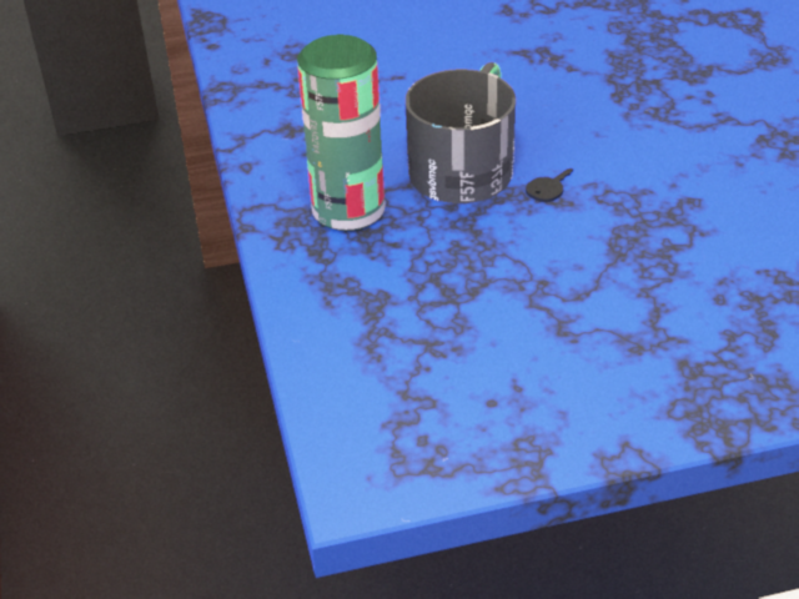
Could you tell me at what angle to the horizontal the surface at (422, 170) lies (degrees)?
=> about 89°
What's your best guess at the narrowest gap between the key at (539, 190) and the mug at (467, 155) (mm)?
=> about 14 mm
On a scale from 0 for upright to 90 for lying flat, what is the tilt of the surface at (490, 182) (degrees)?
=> about 1°
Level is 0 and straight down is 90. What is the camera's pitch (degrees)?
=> about 42°
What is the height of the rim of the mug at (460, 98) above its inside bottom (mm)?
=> about 60 mm
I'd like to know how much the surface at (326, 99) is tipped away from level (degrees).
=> about 90°
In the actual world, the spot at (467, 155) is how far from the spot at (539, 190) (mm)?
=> about 67 mm
